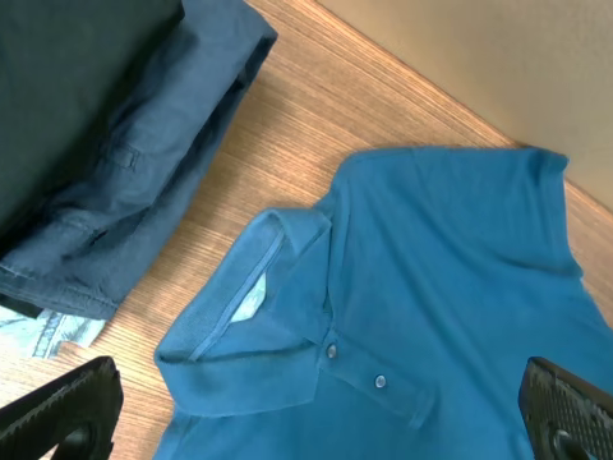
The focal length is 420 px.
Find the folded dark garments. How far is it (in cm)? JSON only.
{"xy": [42, 128], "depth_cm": 21.0}
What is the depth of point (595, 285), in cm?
50.9
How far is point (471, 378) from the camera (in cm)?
43.4
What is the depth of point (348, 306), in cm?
39.3
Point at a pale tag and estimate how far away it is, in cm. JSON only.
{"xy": [249, 300], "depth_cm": 35.9}
